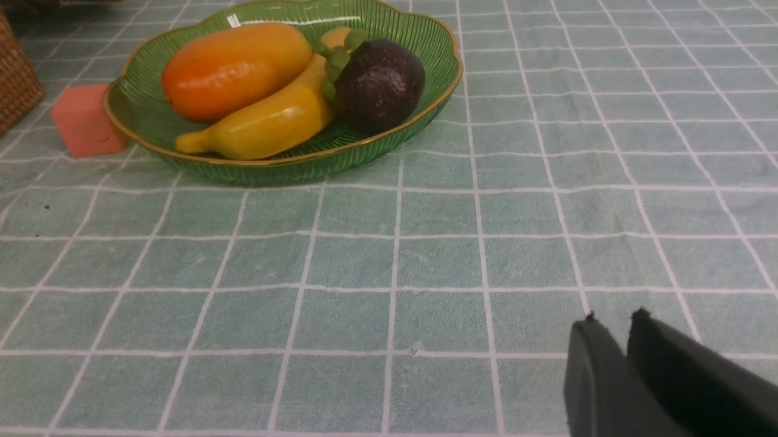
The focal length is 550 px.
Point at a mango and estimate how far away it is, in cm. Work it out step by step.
Pixel: (234, 67)
Opposite edges: (167, 98), (301, 34)
Size in pixels = sqrt((301 - 167)**2 + (98 - 34)**2) = 148 px
Actual size ~ 10.7 cm
Distance = focal length * actual size / size in pixels = 550 * 10.7 / 148 = 39.8 cm
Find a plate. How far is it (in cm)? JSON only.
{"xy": [285, 167], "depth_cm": 32.1}
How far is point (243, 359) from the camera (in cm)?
26.0
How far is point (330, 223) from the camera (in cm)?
32.6
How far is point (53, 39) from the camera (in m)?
0.552
